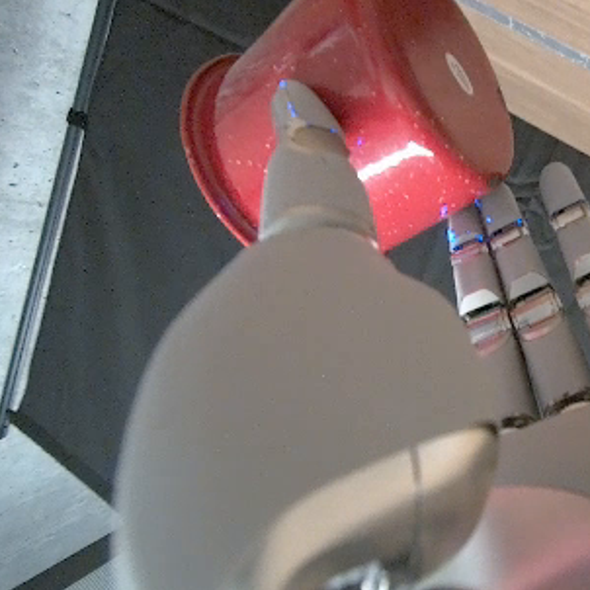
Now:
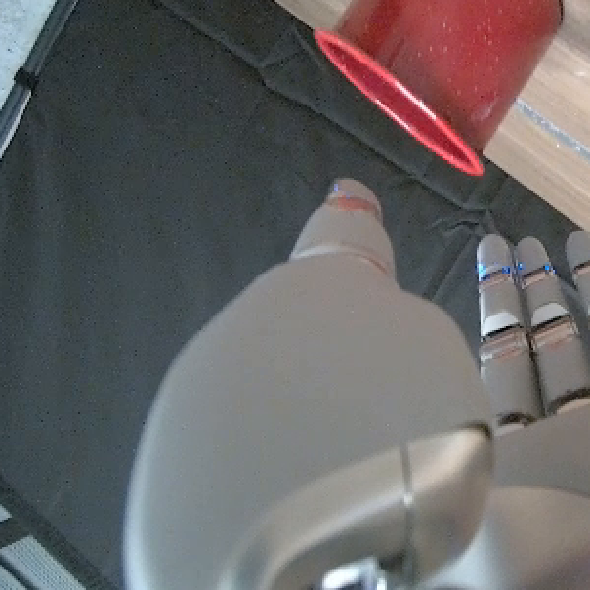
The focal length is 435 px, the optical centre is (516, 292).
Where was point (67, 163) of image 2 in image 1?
[126, 194]
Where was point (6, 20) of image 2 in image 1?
[50, 63]
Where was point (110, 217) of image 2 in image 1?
[172, 241]
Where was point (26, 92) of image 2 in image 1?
[79, 131]
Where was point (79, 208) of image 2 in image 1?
[143, 236]
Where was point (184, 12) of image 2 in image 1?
[209, 22]
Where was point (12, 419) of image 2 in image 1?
[120, 439]
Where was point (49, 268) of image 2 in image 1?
[128, 297]
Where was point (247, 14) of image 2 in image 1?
[269, 13]
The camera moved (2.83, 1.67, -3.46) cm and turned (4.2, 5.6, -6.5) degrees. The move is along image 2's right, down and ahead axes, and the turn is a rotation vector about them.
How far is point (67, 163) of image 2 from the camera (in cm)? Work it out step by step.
Same point in image 1: (126, 194)
Lens distortion: small, but non-square pixels can throw off triangulation
Depth ≈ 71.0 cm
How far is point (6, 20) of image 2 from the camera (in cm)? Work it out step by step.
Same point in image 1: (50, 63)
Lens distortion: small, but non-square pixels can throw off triangulation
Depth ≈ 71.2 cm
